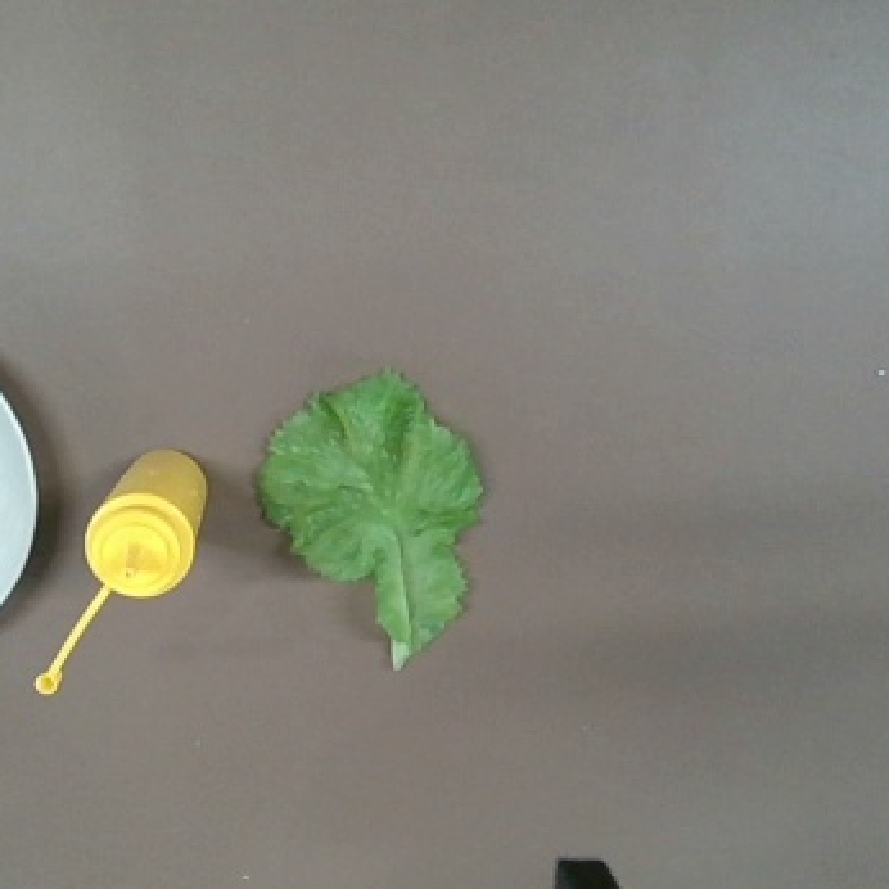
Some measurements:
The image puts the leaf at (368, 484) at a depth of 54.6 centimetres.
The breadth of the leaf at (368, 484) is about 13.7 centimetres.
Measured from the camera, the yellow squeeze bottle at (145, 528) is 43.0 centimetres away.
